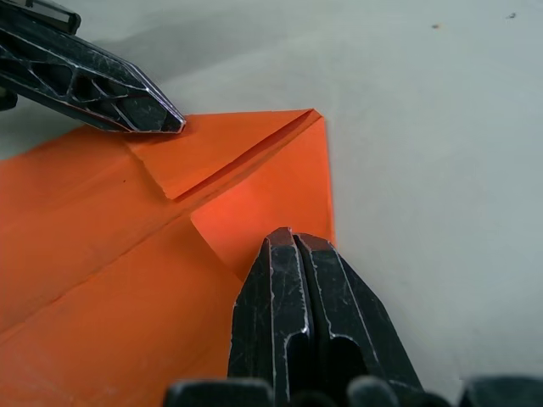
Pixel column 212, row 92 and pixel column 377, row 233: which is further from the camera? Pixel column 212, row 92
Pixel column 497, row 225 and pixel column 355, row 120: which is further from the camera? Pixel column 355, row 120
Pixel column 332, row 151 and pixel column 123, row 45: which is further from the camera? Pixel column 123, row 45
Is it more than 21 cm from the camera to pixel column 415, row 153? No
